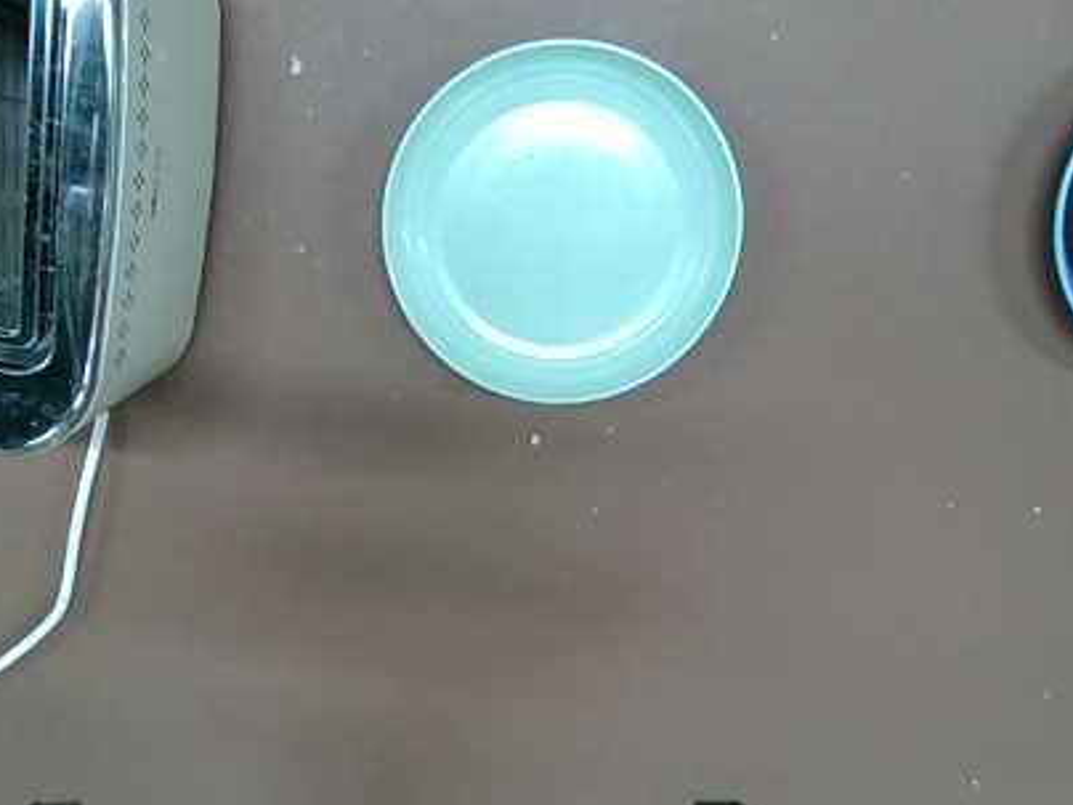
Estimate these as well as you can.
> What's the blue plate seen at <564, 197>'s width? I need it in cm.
19.9 centimeters
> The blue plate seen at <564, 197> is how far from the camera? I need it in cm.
58.2 centimeters
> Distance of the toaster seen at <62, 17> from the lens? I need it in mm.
396 millimeters
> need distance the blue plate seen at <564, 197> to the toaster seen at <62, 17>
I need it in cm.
28.4 centimeters
